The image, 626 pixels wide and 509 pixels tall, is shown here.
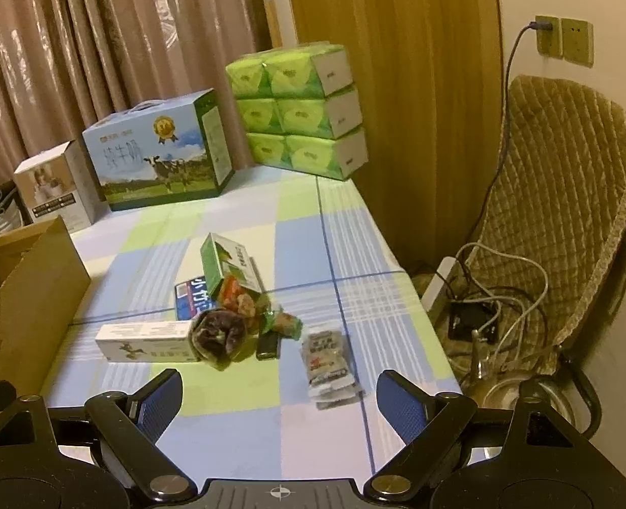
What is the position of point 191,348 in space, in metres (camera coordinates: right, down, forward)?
(-0.129, 0.100, 0.379)

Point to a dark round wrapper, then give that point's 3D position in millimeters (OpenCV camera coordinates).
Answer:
(218, 335), at (-97, 83, 374)

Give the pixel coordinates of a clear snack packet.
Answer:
(329, 370)

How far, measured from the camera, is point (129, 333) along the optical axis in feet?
1.26

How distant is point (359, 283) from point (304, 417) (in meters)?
0.20

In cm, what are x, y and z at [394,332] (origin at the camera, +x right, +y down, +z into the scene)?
(8.7, 8.2, 39.2)

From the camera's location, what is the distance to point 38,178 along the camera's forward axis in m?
0.63

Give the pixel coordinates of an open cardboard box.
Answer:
(3, 289)

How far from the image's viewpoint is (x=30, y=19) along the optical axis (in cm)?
108.2

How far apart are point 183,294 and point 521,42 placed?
0.88 m

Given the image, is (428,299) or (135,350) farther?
(428,299)

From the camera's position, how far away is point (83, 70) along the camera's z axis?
1278 millimetres

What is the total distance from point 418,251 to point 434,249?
0.05 meters

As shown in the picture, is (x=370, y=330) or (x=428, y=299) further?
(x=428, y=299)

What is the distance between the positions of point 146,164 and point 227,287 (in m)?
0.44

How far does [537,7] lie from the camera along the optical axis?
1.899ft

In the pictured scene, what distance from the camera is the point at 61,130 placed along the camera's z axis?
1427mm

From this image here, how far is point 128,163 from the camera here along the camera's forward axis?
0.70 meters

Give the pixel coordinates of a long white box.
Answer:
(147, 342)

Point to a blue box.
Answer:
(192,299)

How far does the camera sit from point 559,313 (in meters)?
0.64

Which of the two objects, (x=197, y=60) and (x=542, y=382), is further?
(x=197, y=60)

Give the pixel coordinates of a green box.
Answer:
(230, 264)
